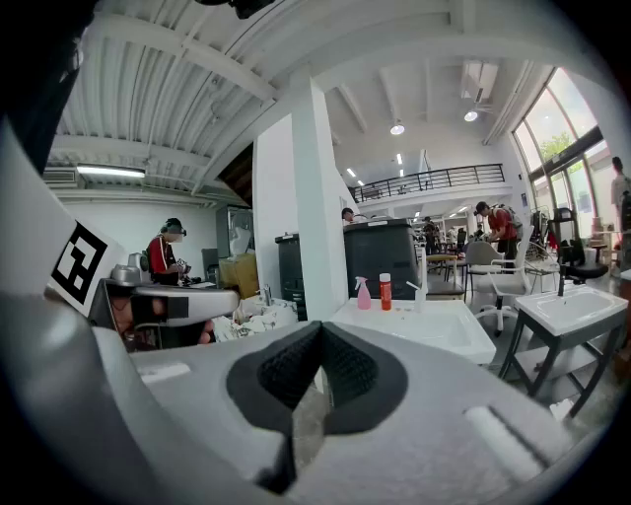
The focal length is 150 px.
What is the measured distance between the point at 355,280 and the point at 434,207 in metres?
5.842

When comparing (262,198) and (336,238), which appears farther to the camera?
(262,198)

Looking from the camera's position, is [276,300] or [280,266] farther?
[280,266]

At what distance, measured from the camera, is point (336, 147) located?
5.422 m

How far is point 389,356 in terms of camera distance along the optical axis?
2.23 inches

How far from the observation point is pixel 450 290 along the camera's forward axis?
1048 mm

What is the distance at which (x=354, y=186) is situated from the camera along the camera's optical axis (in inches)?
248.51

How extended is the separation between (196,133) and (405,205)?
6.247 metres

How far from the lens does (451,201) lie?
13.900 feet

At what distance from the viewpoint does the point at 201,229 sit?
3.319 metres

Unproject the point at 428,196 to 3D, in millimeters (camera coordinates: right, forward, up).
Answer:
(4090, 4586, 1937)

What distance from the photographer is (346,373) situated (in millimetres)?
72

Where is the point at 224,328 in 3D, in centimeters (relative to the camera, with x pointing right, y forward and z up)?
(-55.6, 74.5, -47.7)

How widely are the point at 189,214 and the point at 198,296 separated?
4.447 meters

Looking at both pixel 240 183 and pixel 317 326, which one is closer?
pixel 317 326

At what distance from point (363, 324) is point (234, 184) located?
3.251 metres

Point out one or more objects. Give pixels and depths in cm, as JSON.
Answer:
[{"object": "spray bottle", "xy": [364, 293], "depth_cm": 87.4}]

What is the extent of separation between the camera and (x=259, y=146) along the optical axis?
1583 mm
